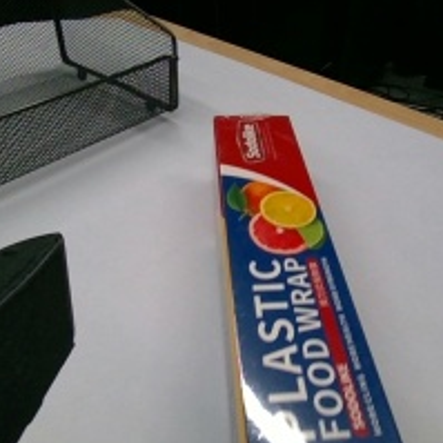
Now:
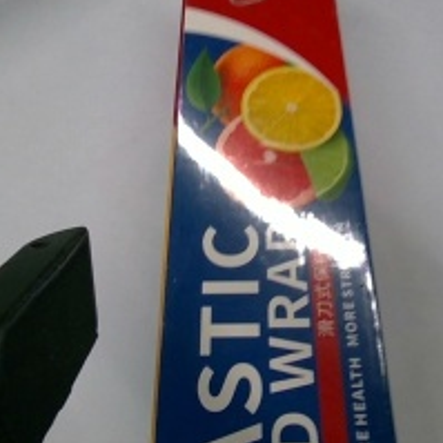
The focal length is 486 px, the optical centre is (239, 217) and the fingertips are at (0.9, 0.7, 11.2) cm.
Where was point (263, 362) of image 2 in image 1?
[292, 318]
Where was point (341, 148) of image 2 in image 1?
[318, 225]
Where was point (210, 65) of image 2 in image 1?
[239, 190]
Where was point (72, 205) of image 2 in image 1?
[136, 287]
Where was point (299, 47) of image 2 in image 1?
[287, 182]
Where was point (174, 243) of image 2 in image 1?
[233, 268]
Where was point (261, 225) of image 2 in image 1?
[280, 260]
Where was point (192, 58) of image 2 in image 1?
[228, 187]
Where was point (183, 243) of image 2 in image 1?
[238, 268]
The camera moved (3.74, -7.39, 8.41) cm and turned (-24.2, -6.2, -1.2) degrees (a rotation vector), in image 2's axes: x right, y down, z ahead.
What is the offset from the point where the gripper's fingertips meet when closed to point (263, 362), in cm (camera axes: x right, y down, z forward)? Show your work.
In image 1: (292, 318)
Lens distortion: small
Without the rotation = (292, 318) rotated by (24.2, 6.2, 1.2) degrees = (347, 111)
Shift in y = 111 − 362 = -251 px
Pixels from centre = 111 − 217 = -106 px
Depth = (focal length × move down − pixels from centre × move ahead) / shift = (486 × (-7.39) − (-106) × 8.41) / (-251) = (-3591.54 − (-891.46)) / (-251) = -2700.08 / (-251) = 10.8 cm
Right of the camera = (x − centre x) × depth / focal length = (263 − 239) × 10.8 / 486 = 0.5 cm
Down from the camera = (y − centre y) × depth / focal length = (362 − 217) × 10.8 / 486 = 3.2 cm
From the fingertips = (right, down, depth) − fingertips = (0.5, 3.2, 10.8) − (0.9, 0.7, 11.2) = (-0.4, 2.5, -0.4) cm
Between the fingers? no
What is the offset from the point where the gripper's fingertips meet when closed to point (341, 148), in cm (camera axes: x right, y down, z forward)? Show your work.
In image 1: (318, 225)
Lens distortion: small
Without the rotation = (318, 225) rotated by (24.2, 6.2, 1.2) degrees = (386, 8)
Shift in y = 8 − 148 = -140 px
Pixels from centre = 8 − 217 = -209 px
Depth = (focal length × move down − pixels from centre × move ahead) / shift = (486 × (-7.39) − (-209) × 8.41) / (-140) = (-3591.54 − (-1757.69)) / (-140) = -1833.85 / (-140) = 13.1 cm
Right of the camera = (x − centre x) × depth / focal length = (341 − 239) × 13.1 / 486 = 2.7 cm
Down from the camera = (y − centre y) × depth / focal length = (148 − 217) × 13.1 / 486 = -1.9 cm
From the fingertips = (right, down, depth) − fingertips = (2.7, -1.9, 13.1) − (0.9, 0.7, 11.2) = (1.8, -2.6, 1.9) cm
Between the fingers? no
